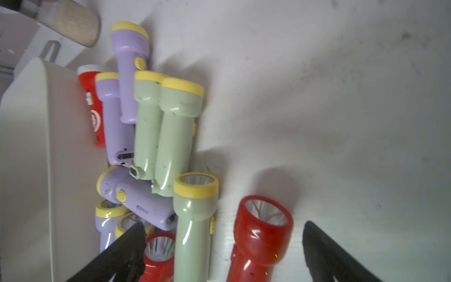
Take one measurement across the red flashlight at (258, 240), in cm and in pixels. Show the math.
Actual size ≈ 4.0 cm
Edge pixels: (234, 237), (288, 245)
Size in pixels = √((288 - 234)² + (245 - 237)²) = 55 px
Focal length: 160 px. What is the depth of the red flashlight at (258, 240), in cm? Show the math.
Distance from the camera = focal length × actual size / size in pixels = 160 × 4.0 / 55 = 11.6 cm
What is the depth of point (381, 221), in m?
0.118
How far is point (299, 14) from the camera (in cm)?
14.6
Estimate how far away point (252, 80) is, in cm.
16.5
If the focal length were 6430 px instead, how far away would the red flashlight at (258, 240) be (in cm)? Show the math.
Distance from the camera = focal length × actual size / size in pixels = 6430 × 4.0 / 55 = 467.6 cm
